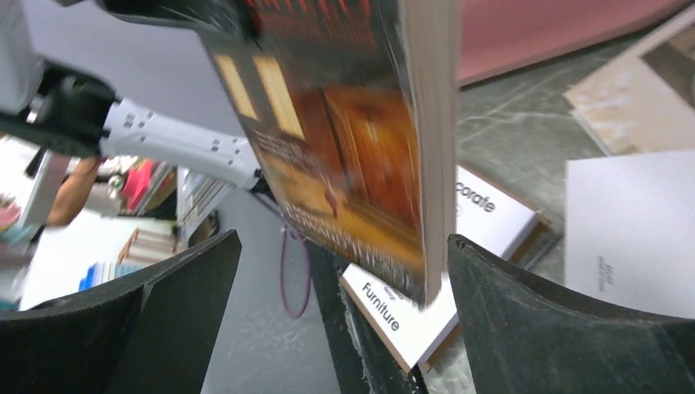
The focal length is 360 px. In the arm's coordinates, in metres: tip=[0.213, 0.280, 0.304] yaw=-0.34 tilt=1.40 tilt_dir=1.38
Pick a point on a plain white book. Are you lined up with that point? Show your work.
Plain white book: pixel (630, 192)
Spot straight below the gripper: (413, 266)
Gap right in the image ≈ 0.095 m
Gap up in the image ≈ 0.067 m
Image right, in the arm's axes = (cos(yaw), sin(yaw)) = (cos(-0.34), sin(-0.34)) = (0.943, -0.333)
Image up, in the arm's axes = (-sin(yaw), cos(yaw)) = (0.333, 0.943)
Move = gap right × image right + gap up × image up = 0.095 × (0.943, -0.333) + 0.067 × (0.333, 0.943) = (0.112, 0.032) m
Target = tip + move = (0.213, 0.280) + (0.112, 0.032) = (0.325, 0.312) m
Distance to move = √(0.112² + 0.032²) = 0.116 m
Lined up (within 0.02 m)? 0.116 ≥ 0.02, so no
